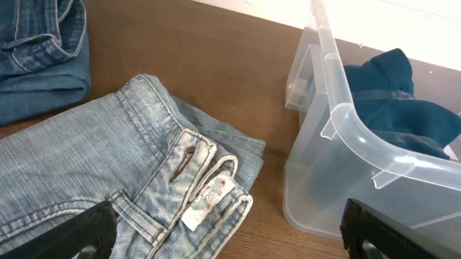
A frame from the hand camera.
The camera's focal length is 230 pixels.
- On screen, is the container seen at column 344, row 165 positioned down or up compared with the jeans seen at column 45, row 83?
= down
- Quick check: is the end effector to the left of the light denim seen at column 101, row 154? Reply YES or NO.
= NO.
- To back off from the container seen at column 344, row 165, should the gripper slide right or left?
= left
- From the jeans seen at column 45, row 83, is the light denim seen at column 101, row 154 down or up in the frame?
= down
